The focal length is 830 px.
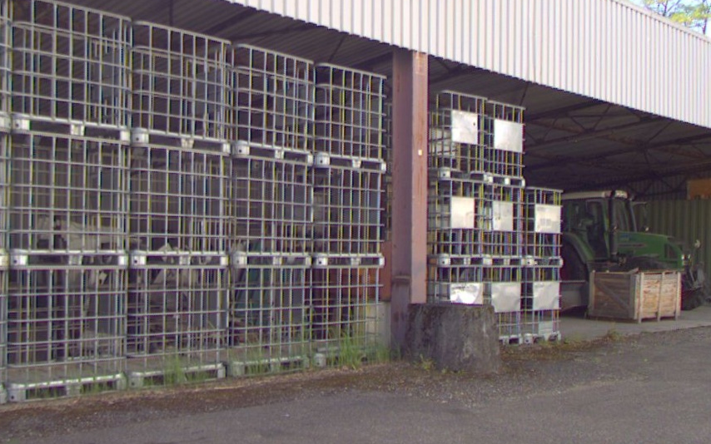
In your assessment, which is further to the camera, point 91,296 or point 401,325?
point 401,325

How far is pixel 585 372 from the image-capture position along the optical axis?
1015 centimetres

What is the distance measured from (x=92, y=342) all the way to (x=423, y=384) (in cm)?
365

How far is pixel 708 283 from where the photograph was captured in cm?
2115

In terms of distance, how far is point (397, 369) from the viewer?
9.62 m

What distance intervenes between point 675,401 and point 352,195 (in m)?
4.50

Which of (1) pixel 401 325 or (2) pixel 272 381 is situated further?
(1) pixel 401 325

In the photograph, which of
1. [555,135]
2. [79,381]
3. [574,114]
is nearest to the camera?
[79,381]

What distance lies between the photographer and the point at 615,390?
29.1 feet

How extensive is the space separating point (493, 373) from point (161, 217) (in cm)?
414

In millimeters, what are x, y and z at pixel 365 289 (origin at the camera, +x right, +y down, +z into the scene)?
(108, 961, 12266)

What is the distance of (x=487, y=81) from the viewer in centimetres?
1989

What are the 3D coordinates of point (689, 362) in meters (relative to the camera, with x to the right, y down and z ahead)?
(4.35, 1.80, 11.51)

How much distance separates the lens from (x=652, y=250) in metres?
20.9

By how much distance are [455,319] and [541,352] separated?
2193 mm

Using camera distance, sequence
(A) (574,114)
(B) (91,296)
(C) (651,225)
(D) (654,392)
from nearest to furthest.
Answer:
(B) (91,296) < (D) (654,392) < (C) (651,225) < (A) (574,114)

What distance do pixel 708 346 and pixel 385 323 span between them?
5396mm

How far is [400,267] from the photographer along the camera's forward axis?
11094mm

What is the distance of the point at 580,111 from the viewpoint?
23.9m

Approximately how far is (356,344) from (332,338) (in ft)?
0.97

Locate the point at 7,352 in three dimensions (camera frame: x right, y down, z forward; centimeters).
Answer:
(-303, 109, 686)

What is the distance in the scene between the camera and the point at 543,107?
23.1 m

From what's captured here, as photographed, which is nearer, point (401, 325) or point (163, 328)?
point (163, 328)
